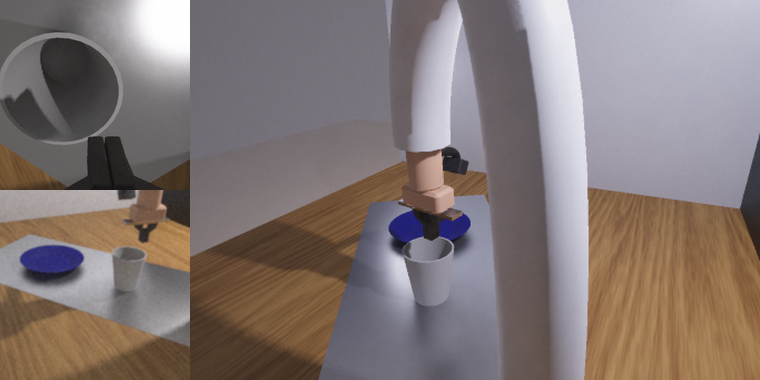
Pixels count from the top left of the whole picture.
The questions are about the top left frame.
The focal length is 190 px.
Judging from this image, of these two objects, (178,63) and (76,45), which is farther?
(178,63)

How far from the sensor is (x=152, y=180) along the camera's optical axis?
307 mm

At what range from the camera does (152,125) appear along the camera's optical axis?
25.7 cm

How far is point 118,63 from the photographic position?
0.698 feet

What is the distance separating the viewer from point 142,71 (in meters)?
0.221

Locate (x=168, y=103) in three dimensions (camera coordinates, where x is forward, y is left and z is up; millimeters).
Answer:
(244, -92, -11)

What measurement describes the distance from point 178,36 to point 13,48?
177mm

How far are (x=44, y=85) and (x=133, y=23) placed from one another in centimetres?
11.1

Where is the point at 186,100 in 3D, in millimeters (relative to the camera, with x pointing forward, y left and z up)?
(244, -114, -7)

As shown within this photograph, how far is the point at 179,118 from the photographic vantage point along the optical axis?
0.256 meters

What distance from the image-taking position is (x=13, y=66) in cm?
12.2

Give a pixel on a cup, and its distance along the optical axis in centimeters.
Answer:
(60, 88), 20.1 centimeters

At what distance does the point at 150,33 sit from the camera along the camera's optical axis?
0.662 ft

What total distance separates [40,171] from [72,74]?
16.6 centimetres

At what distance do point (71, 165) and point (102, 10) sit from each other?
215 millimetres

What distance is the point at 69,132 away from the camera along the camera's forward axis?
0.150 m
